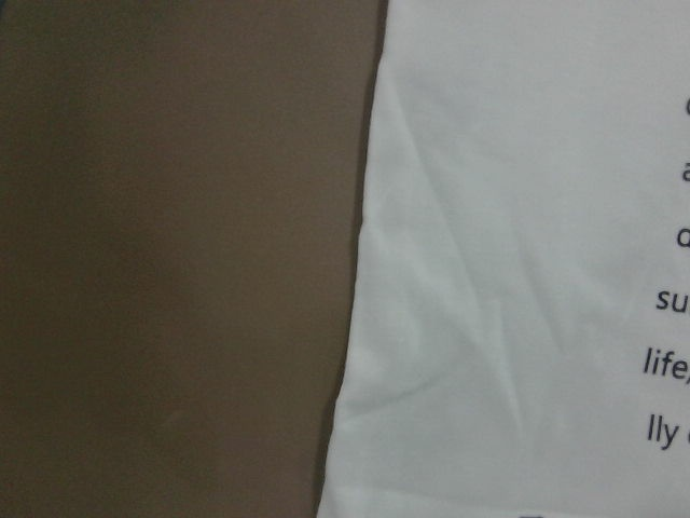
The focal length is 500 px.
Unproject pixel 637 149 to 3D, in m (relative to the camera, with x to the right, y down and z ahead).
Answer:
(0.098, -0.038, 0.169)

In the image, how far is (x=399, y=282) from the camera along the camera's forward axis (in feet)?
0.533

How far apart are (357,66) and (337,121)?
1.9 centimetres

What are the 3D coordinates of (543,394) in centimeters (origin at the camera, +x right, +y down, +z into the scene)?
(6.7, 4.5, 16.9)

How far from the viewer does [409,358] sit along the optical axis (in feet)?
0.536

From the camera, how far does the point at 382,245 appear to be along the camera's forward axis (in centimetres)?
16.2

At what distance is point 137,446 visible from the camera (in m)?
0.156

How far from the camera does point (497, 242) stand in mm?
166

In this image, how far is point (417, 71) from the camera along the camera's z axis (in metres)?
0.160

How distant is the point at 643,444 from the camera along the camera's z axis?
0.171m

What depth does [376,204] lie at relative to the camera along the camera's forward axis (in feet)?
0.529

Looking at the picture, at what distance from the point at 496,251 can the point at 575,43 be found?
0.073 meters

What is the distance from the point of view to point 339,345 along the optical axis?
0.530 feet

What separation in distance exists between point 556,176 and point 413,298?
63 mm

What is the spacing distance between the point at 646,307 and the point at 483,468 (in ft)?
0.254

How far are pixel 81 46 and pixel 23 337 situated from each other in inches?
3.53

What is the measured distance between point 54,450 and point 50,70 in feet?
0.380

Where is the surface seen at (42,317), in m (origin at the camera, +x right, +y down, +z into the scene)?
(-0.092, 0.017, 0.152)
